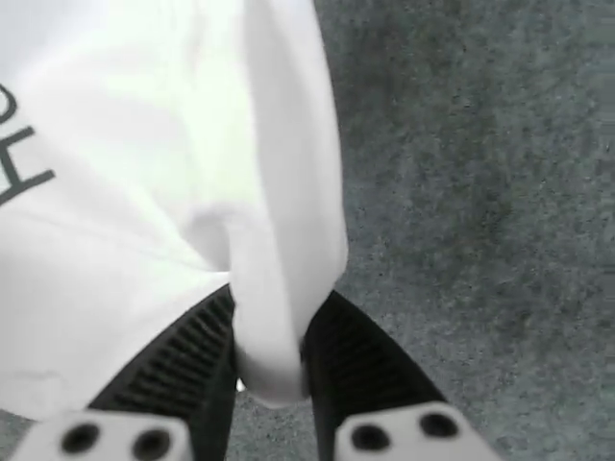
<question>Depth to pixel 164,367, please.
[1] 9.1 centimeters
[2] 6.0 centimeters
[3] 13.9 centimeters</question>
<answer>1</answer>
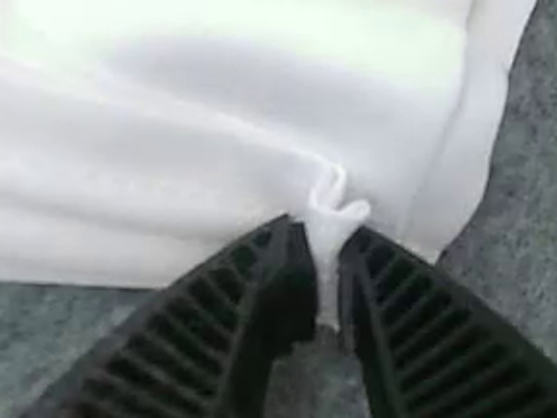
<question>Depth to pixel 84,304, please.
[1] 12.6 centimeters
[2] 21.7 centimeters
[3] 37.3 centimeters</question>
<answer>1</answer>
